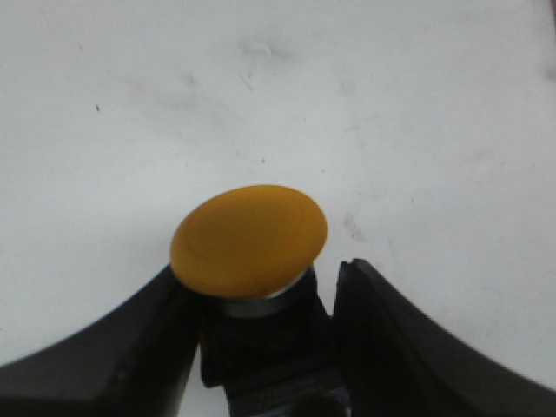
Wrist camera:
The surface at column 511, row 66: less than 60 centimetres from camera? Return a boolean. true
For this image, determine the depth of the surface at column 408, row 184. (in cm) It's roughly 23.5 centimetres from the lens.
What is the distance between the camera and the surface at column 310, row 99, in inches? 9.3 inches from the camera.
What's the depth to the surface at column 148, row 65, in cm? Maybe 22.4 centimetres.
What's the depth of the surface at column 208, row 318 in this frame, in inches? Estimated at 4.3 inches.
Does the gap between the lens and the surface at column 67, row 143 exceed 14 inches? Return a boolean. false
